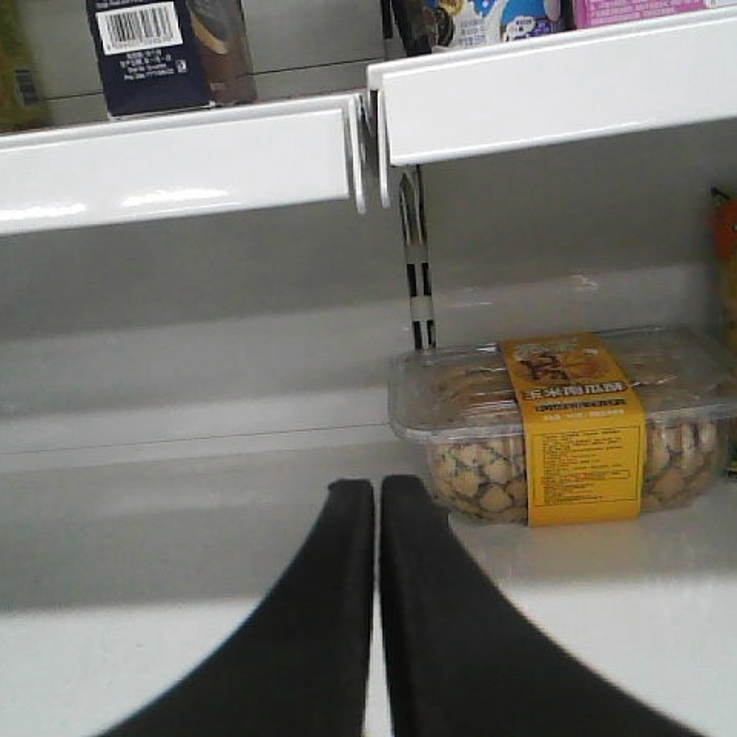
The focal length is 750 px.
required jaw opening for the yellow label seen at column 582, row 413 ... 7.2 cm.
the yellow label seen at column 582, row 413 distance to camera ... 46.8 cm.
